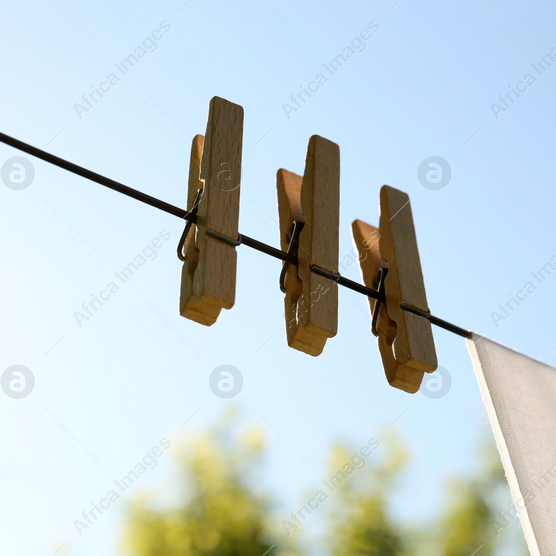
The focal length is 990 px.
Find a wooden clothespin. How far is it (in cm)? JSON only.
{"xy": [213, 215], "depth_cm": 30.4}
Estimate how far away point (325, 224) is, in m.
0.332
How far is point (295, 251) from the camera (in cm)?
33.1
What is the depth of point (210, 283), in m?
0.288
